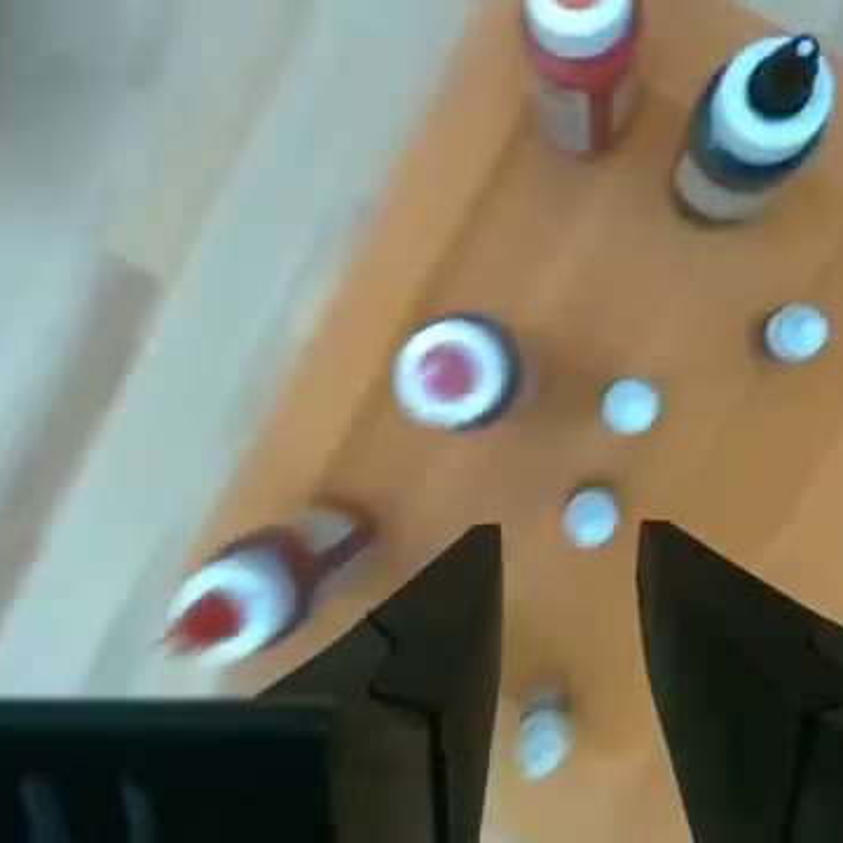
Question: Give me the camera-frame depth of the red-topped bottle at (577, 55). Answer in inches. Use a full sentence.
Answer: From the viewpoint of this photo, the red-topped bottle at (577, 55) is 7.8 inches away.

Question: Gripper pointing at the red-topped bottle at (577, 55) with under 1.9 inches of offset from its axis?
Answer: no

